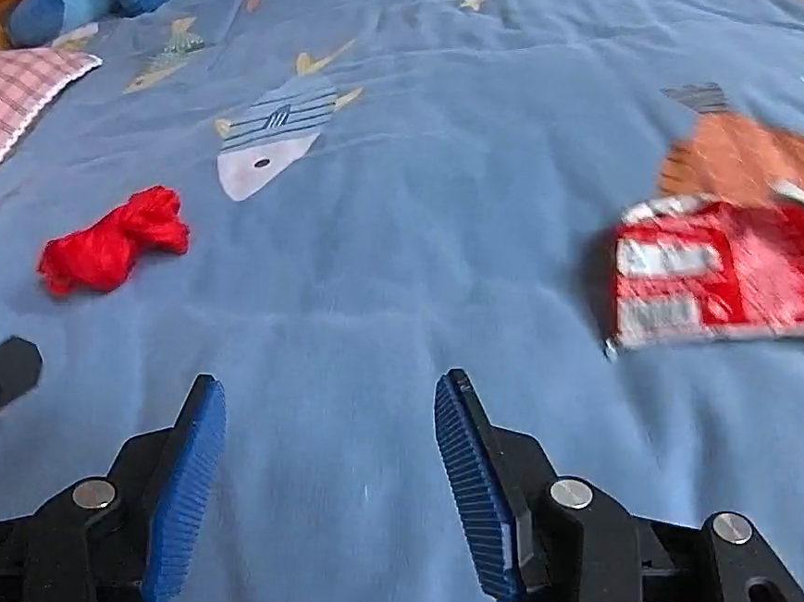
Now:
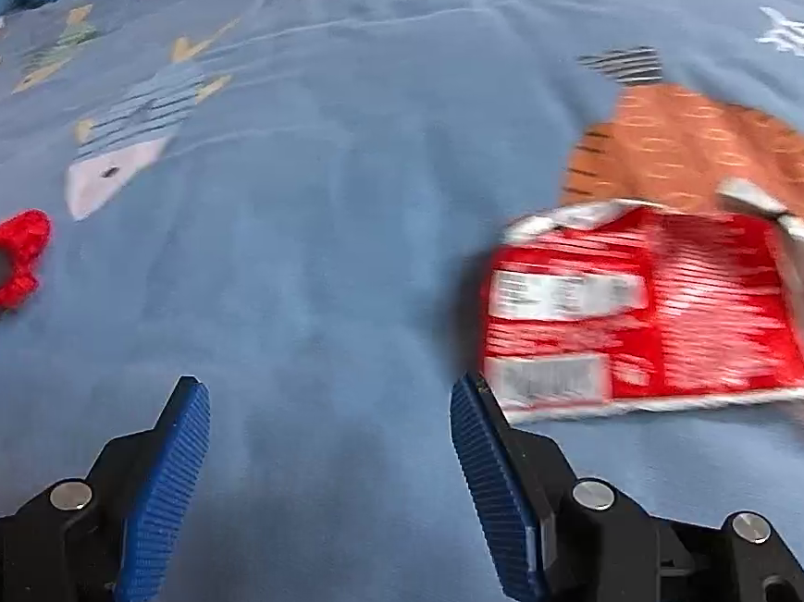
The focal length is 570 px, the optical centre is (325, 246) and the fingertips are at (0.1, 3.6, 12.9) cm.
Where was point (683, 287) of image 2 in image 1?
[749, 256]
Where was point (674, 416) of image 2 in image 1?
[746, 344]
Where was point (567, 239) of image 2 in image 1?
[666, 221]
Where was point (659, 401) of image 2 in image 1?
[737, 330]
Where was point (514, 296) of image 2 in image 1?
[633, 259]
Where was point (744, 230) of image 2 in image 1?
[791, 218]
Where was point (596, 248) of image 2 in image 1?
[686, 228]
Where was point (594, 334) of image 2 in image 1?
[690, 286]
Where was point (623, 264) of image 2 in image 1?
[706, 240]
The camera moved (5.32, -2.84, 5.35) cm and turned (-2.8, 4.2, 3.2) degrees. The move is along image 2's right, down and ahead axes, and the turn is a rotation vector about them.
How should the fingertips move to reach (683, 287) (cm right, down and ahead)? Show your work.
Same point in image 1: (749, 256)
Lens distortion: too large to triangulate
Depth ~ 15.2 cm
Right of the camera ~ 11.2 cm
Down from the camera ~ 1.3 cm
Offset = (right, down, depth) - fingertips = (11.2, 1.3, 15.2) - (0.1, 3.6, 12.9) = (11.1, -2.3, 2.3) cm
Between the fingers? no
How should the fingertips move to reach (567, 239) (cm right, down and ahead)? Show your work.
Same point in image 1: (666, 221)
Lens distortion: too large to triangulate
Depth ~ 18.1 cm
Right of the camera ~ 8.2 cm
Down from the camera ~ -0.2 cm
Offset = (right, down, depth) - fingertips = (8.2, -0.2, 18.1) - (0.1, 3.6, 12.9) = (8.1, -3.8, 5.2) cm
Between the fingers? no
